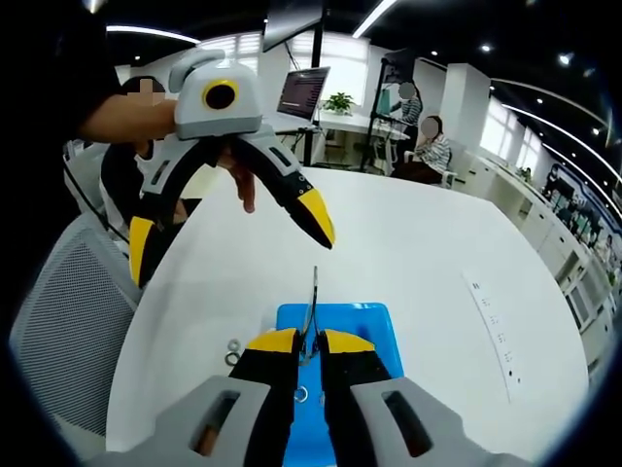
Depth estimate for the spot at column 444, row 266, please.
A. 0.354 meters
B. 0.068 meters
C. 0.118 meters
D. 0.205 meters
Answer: A. 0.354 meters
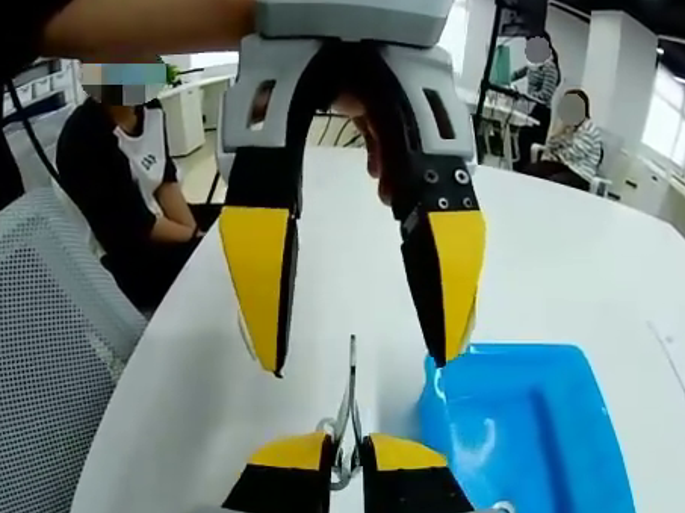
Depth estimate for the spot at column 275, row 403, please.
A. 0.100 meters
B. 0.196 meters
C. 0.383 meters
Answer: B. 0.196 meters
